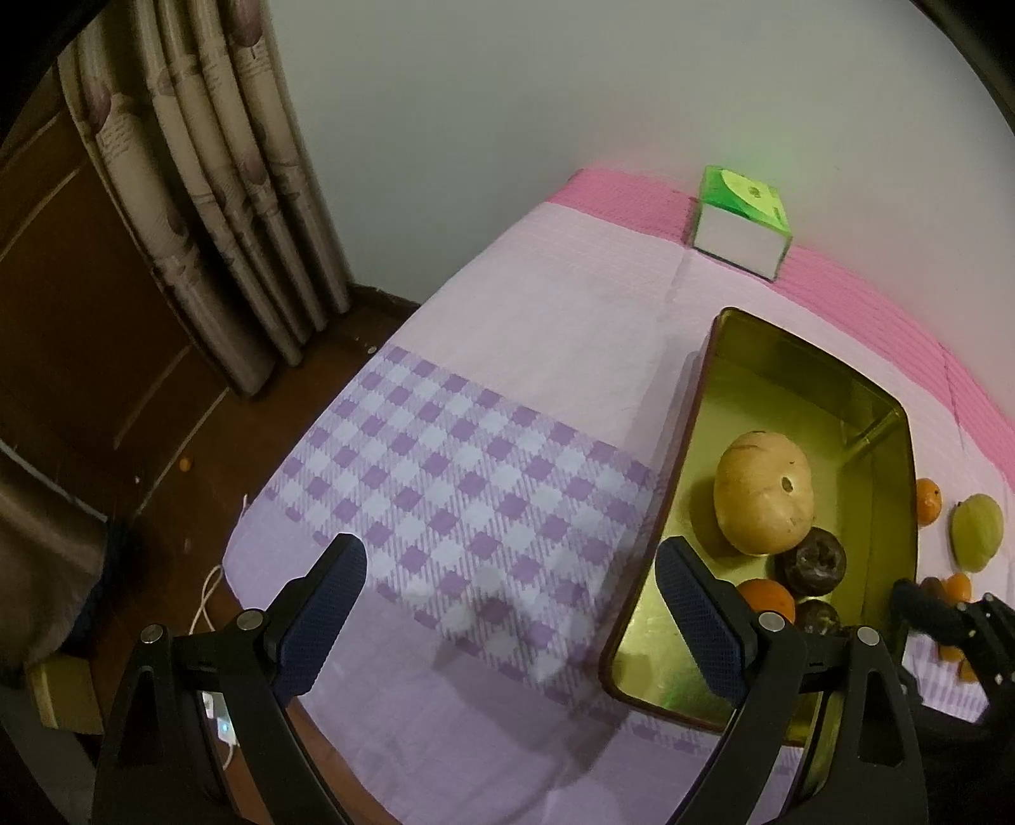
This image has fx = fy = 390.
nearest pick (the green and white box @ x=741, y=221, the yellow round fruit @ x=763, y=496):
yellow round fruit
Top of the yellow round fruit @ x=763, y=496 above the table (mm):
50
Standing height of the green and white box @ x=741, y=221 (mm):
63
